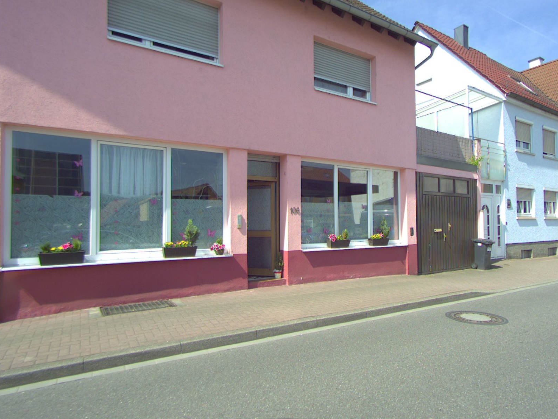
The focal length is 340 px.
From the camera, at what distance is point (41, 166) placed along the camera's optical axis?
6372 mm

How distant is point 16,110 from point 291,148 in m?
4.68

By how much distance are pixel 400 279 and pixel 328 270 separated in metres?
1.79

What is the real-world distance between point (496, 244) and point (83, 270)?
13437 mm

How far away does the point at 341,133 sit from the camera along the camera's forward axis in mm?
8151

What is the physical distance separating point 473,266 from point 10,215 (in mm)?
11630

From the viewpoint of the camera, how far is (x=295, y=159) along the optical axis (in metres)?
7.51

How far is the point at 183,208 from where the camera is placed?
647cm

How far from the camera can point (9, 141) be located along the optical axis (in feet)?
16.8

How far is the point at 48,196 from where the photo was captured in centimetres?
539

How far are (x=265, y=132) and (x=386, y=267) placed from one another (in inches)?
183

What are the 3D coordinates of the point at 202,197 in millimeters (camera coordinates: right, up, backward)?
(-1779, 276, -8077)

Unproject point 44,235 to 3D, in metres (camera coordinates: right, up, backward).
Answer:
(-3.55, -0.38, -5.31)

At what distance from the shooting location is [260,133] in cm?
700

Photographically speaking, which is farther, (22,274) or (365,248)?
(365,248)

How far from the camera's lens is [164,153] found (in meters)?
6.30

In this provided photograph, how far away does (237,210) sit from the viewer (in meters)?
6.77

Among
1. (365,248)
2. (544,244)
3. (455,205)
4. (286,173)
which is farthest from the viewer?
(544,244)

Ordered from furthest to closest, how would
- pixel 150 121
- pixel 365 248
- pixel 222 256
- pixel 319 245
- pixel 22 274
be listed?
1. pixel 365 248
2. pixel 319 245
3. pixel 222 256
4. pixel 150 121
5. pixel 22 274

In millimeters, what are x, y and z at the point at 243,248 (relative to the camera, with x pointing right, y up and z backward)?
(-701, -733, -6805)

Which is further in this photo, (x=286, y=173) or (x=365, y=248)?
(x=365, y=248)

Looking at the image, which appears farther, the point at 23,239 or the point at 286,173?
the point at 286,173

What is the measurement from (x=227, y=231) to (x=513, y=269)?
8.98 m
